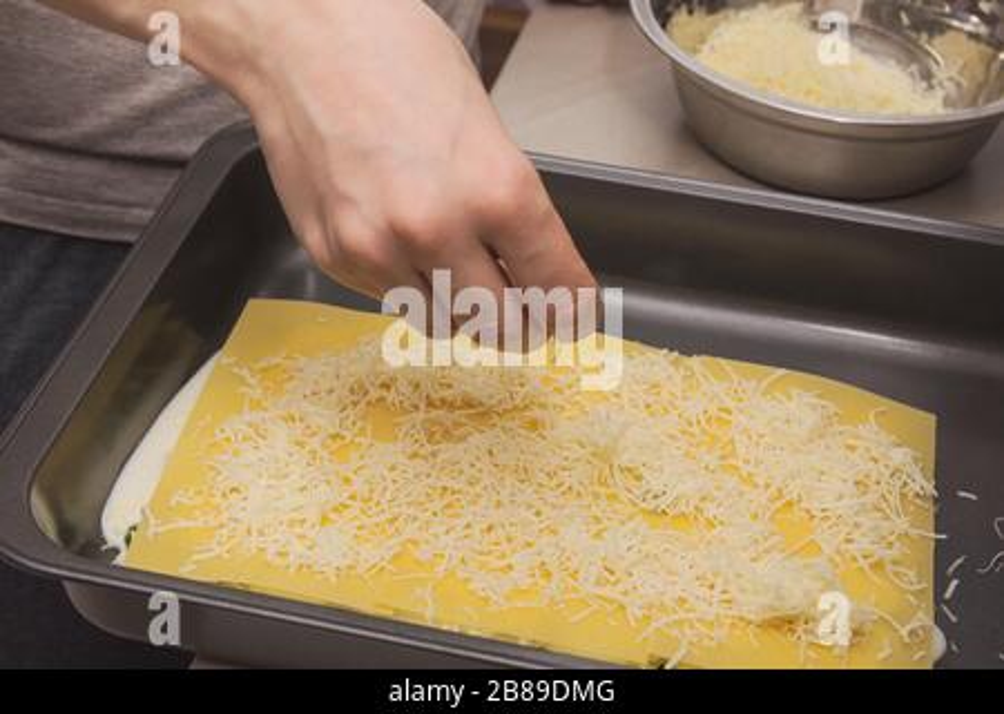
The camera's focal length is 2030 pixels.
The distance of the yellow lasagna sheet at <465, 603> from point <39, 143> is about 294 millimetres.
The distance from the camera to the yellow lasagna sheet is 651 millimetres.
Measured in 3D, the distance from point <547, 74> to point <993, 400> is 248 millimetres.
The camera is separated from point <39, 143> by 818 millimetres.
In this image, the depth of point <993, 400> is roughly 736 millimetres.
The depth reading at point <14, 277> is 833 millimetres.
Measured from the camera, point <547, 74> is 868 millimetres away.
